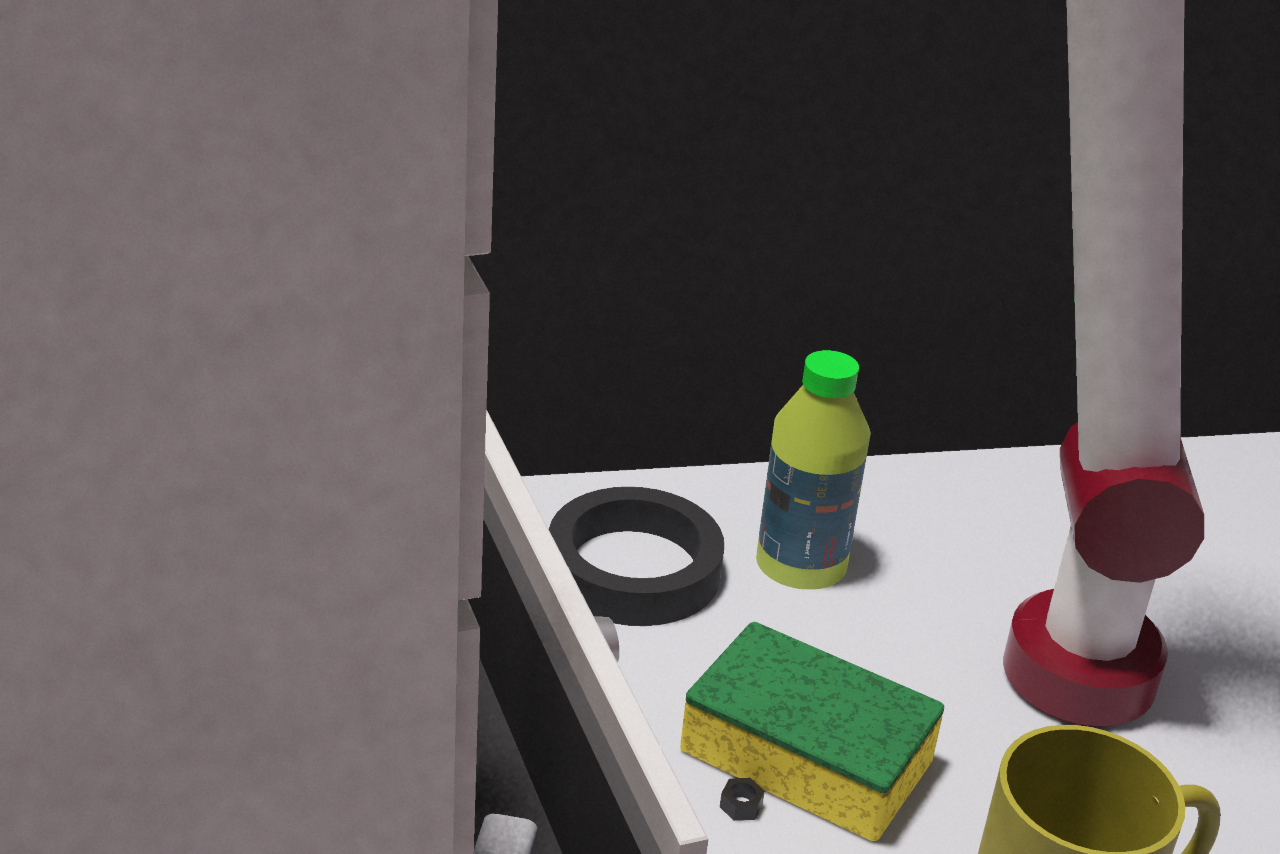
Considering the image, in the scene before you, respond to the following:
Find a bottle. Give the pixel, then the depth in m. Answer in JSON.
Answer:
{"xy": [814, 477], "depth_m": 0.981}

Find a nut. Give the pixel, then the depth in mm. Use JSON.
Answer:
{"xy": [743, 791], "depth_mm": 876}

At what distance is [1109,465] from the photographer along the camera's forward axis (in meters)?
0.872

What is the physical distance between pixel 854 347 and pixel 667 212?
0.194m

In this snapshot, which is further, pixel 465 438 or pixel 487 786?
pixel 487 786

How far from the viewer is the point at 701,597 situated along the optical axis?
0.996 m

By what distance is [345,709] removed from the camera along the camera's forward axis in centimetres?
56.5

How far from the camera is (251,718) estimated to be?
1.816 feet

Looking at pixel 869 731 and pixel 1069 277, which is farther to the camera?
pixel 1069 277

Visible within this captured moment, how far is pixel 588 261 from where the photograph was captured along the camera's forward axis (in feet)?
4.021

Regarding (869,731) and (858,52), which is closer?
(869,731)

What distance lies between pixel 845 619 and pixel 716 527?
9.3 centimetres

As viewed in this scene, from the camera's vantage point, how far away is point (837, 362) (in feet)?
3.196

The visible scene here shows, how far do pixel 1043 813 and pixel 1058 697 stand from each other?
125mm

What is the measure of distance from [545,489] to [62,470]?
0.618 meters

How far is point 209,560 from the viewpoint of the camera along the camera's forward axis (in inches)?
20.27

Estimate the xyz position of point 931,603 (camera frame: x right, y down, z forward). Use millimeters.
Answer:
(171, 104, 1022)

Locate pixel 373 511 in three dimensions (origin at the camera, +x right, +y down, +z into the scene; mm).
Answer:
(-81, 26, 526)

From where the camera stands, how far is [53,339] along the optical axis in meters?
0.460
